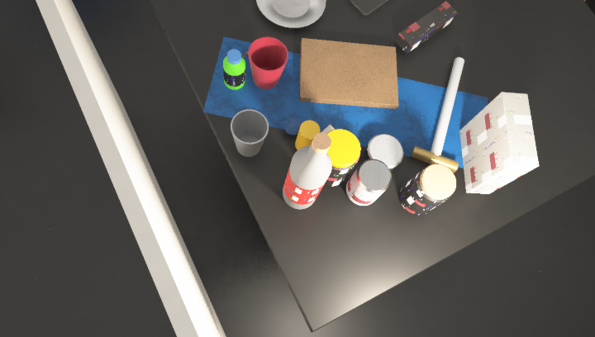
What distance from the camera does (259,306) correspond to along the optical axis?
6.040ft

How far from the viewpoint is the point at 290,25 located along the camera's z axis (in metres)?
1.187

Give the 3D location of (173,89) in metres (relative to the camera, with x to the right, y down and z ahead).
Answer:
(-0.532, -0.340, 2.094)

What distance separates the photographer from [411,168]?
1.115 metres

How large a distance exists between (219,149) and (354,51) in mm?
993

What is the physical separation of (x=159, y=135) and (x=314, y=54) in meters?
1.063

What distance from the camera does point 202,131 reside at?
6.712 feet

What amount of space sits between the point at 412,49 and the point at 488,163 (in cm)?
37.9

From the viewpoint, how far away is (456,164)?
1103 millimetres

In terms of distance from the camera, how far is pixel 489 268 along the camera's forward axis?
1.997 meters

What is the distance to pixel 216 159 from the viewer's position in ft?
6.607

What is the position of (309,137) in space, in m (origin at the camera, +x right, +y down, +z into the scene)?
(0.025, -0.065, 1.016)

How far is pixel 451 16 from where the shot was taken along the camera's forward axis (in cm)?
123.0

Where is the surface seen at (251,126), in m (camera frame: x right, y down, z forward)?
(-0.100, -0.091, 1.057)

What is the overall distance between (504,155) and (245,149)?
20.86 inches

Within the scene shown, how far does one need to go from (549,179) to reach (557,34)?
436 mm

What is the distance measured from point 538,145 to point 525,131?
0.267 metres

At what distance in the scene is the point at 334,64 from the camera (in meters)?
1.159
